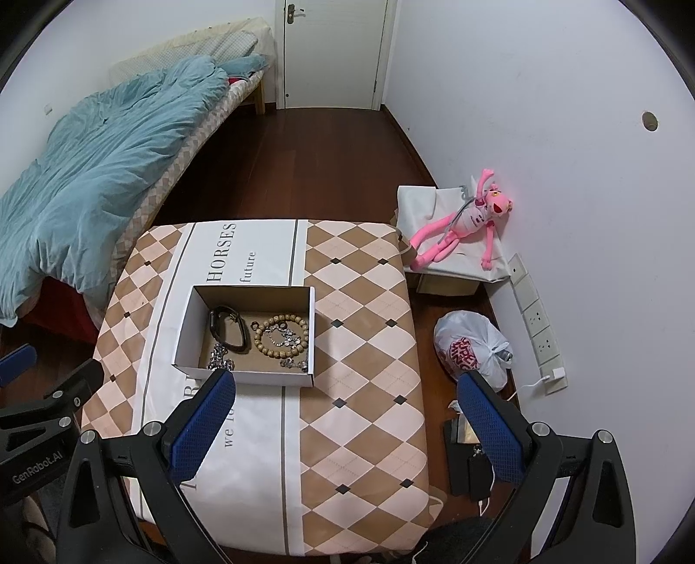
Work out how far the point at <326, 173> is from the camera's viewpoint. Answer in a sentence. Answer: The point at <326, 173> appears at a camera distance of 1.378 m.
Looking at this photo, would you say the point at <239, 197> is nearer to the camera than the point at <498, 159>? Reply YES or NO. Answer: NO
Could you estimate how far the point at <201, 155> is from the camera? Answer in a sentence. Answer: The point at <201, 155> sits 1.460 m from the camera.
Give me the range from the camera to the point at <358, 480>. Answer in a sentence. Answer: The distance between the camera and the point at <358, 480> comes out to 0.288 m.
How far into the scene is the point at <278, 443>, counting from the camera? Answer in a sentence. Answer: The point at <278, 443> sits 0.306 m from the camera.
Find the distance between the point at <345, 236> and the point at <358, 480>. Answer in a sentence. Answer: A string stretched from the point at <345, 236> to the point at <358, 480> would measure 0.414 m.
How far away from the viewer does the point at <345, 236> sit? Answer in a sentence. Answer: The z-distance from the camera to the point at <345, 236> is 0.505 m.
